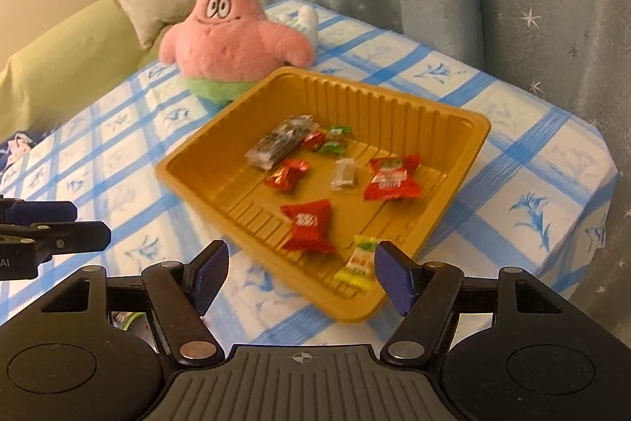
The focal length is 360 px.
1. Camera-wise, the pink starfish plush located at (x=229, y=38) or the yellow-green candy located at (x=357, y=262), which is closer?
yellow-green candy
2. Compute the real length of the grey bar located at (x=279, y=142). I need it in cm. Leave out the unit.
9.0
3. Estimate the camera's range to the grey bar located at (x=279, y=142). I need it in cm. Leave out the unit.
40.0
